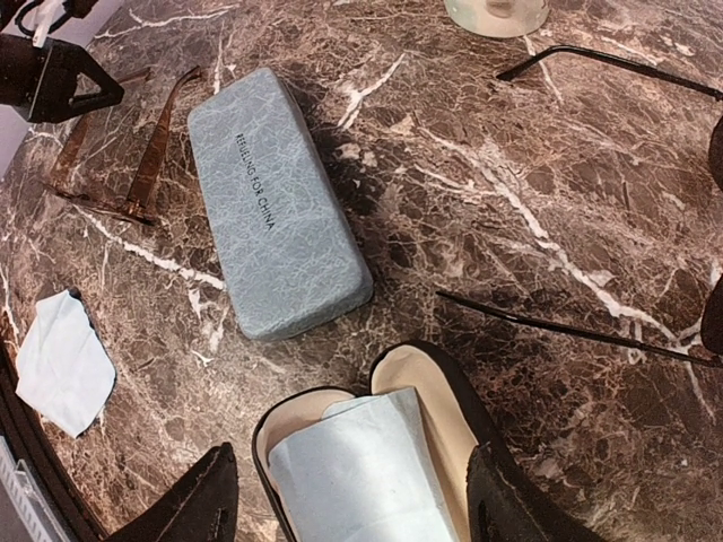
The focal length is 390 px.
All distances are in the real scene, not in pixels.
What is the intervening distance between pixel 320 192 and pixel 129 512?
25.5 cm

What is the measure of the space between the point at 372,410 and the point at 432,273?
7.3cm

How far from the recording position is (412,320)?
0.618 ft

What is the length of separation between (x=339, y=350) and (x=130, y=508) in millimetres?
199

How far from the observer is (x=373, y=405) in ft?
0.548

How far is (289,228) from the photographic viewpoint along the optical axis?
0.180m

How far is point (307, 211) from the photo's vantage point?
18.0 cm

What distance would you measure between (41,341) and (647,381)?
0.443 meters

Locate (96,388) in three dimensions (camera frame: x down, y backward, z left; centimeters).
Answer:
(8.7, -23.8, 19.0)

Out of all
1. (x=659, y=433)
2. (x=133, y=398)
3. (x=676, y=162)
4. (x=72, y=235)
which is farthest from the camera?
(x=72, y=235)

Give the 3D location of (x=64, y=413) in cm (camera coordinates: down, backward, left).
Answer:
(11.5, -24.0, 23.1)

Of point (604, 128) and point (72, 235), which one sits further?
point (72, 235)

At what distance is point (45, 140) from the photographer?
0.362 meters

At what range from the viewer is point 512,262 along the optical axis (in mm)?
180

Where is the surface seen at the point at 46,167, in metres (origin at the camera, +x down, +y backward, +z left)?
(-0.120, -0.341, 0.350)

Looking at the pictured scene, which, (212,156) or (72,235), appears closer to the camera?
(212,156)

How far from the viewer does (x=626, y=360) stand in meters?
0.152

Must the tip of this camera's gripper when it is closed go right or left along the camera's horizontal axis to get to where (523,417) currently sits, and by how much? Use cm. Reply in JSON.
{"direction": "right", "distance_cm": 8.1}

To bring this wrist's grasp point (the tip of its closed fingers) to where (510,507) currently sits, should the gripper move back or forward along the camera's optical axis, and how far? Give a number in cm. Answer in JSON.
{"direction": "back", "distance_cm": 2.7}

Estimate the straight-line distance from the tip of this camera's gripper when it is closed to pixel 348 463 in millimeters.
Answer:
80

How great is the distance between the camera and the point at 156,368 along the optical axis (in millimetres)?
226

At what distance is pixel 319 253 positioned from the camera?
0.173m

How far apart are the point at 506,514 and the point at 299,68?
279 mm

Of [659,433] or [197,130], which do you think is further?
[197,130]

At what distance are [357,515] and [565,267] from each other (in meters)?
0.155

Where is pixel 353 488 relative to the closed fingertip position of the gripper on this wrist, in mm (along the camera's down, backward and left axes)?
(48, -67, -1)

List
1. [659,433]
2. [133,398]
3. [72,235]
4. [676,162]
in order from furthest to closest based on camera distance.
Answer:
[72,235]
[133,398]
[676,162]
[659,433]
